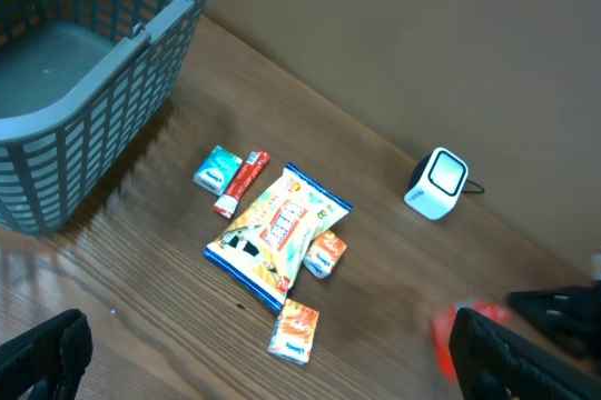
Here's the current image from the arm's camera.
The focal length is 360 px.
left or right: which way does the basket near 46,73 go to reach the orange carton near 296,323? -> right
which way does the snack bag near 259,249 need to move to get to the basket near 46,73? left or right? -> left
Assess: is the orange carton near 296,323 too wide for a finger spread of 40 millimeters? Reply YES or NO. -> YES
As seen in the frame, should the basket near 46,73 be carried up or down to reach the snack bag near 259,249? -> down
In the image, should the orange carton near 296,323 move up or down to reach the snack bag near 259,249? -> up
